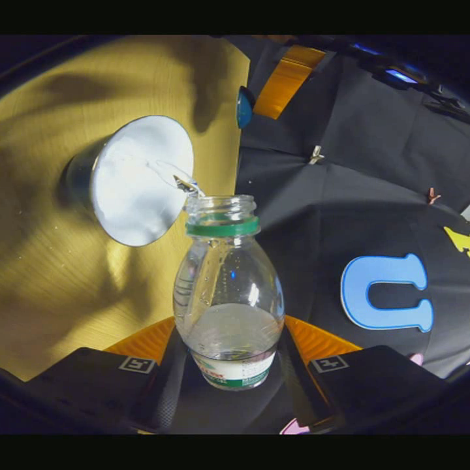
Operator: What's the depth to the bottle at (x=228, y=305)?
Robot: I'd estimate 8.8 cm.
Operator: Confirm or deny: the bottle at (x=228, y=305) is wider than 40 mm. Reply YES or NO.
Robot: YES.
